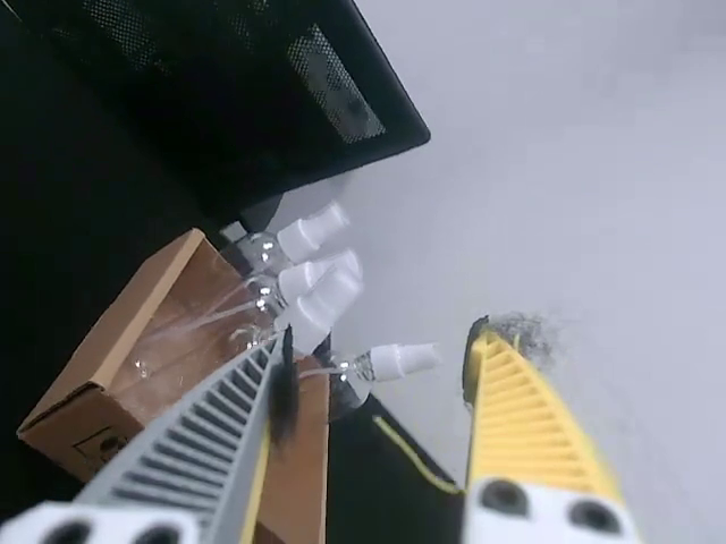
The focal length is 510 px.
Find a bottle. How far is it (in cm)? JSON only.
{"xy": [258, 252], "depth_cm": 30.6}
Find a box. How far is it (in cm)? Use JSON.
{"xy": [132, 384], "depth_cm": 28.7}
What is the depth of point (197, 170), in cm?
61.5
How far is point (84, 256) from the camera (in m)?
0.313
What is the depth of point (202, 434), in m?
0.092
